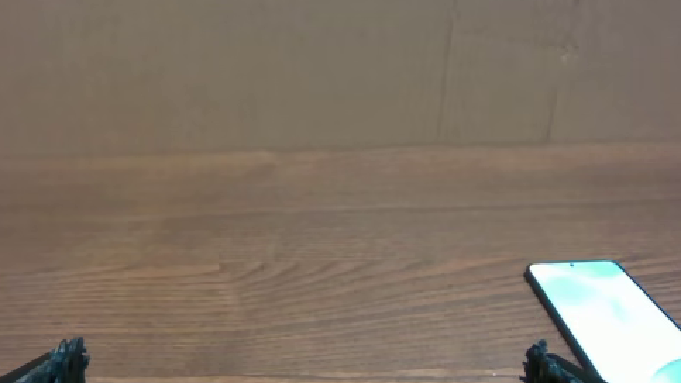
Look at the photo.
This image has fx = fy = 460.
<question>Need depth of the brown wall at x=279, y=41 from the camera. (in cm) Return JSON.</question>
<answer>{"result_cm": 56.5}</answer>
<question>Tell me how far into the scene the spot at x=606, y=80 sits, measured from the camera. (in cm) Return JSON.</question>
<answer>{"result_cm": 60.7}</answer>
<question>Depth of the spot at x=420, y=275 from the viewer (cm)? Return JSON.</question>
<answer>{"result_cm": 38.6}</answer>
